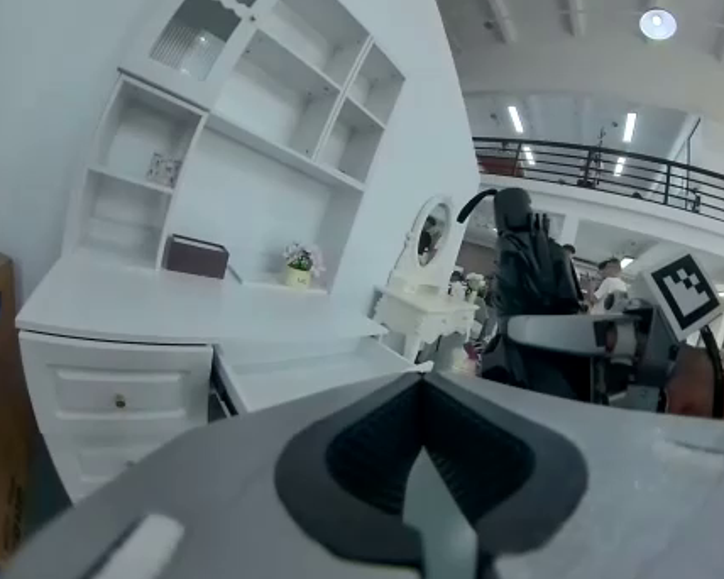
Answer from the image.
Prompt: Estimate the distance that separates the drawer at column 305, row 366 and the surface at column 266, row 102. No need to be exact. Say it as you would aloud. Not visible? Then just say "skip".
Response: one hundred one centimetres

